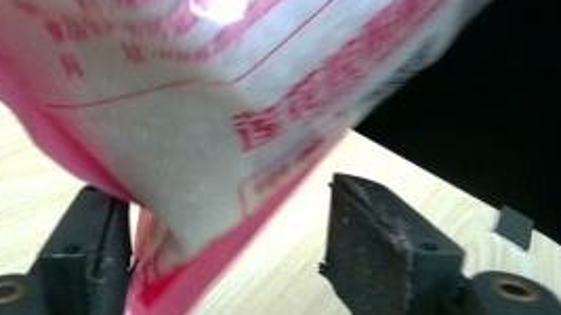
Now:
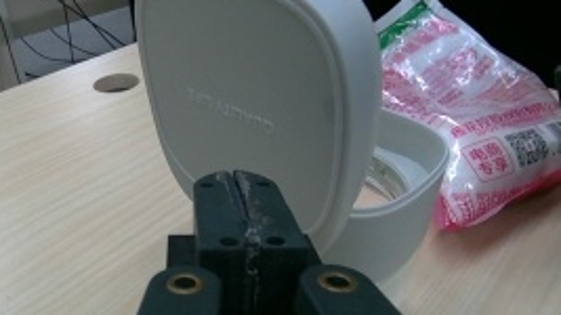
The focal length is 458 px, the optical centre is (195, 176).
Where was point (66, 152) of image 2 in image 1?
out of view
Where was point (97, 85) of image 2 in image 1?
out of view
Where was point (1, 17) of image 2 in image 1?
out of view
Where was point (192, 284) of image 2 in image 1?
on the gripper
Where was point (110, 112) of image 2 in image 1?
out of view
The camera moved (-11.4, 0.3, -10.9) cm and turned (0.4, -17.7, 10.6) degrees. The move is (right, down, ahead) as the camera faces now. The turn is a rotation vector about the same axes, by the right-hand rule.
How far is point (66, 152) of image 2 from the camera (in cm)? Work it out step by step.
Match in image 1: out of view, so can't triangulate
Estimated depth ≈ 38.0 cm
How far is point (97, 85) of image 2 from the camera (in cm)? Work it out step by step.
Match in image 1: out of view, so can't triangulate
Estimated depth ≈ 48.8 cm
